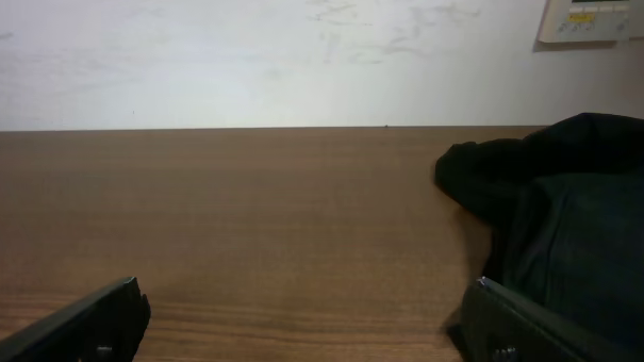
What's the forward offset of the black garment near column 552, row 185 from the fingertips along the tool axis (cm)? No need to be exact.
Estimated 18cm.
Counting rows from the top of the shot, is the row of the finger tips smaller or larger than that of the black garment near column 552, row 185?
The row number is larger for the finger tips.
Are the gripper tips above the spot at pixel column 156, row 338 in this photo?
Yes.
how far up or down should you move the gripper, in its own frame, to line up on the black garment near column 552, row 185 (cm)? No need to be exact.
The gripper should go 6cm down.
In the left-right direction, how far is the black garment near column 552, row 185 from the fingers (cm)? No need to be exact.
21cm to the right.
